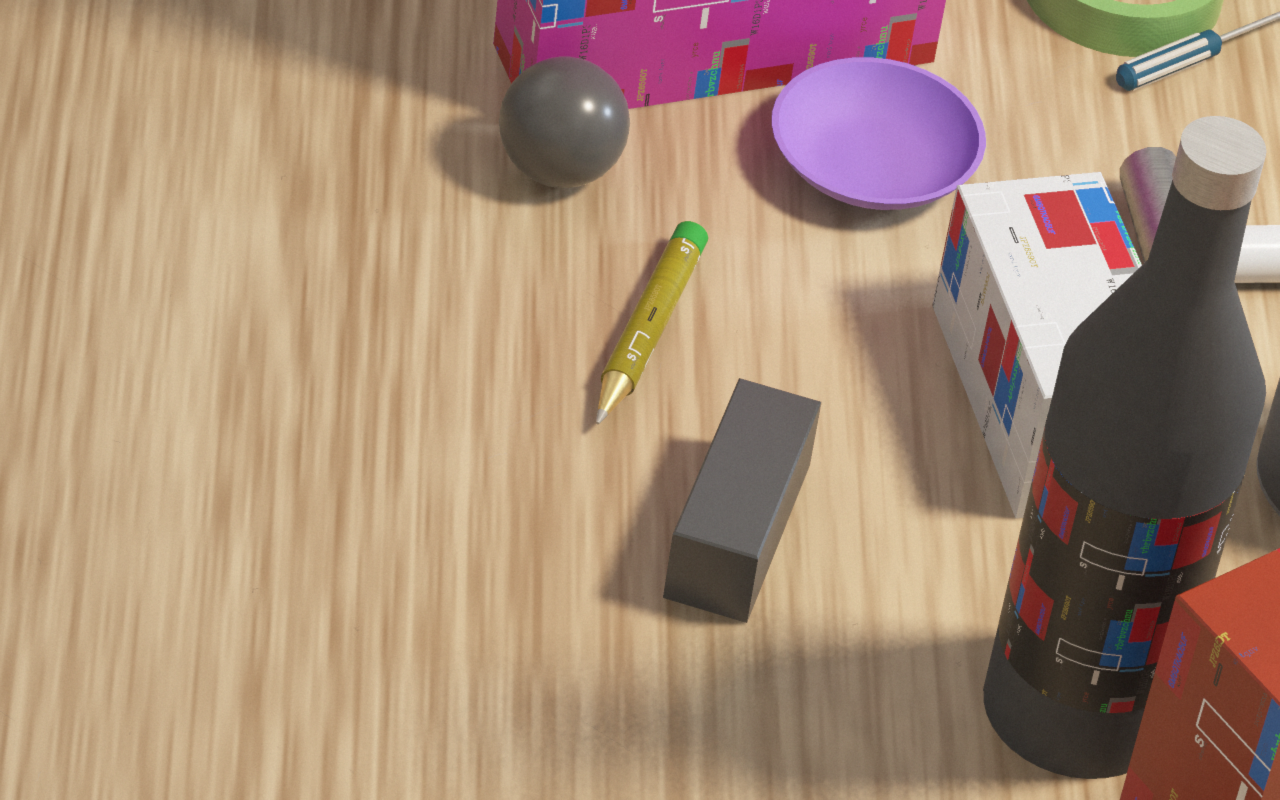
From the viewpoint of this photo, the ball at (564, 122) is 6 ft away.
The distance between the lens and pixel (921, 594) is 6 ft.
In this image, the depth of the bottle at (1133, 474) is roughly 5 ft.
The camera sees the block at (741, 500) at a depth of 6 ft.
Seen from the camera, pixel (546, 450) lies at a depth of 6 ft.
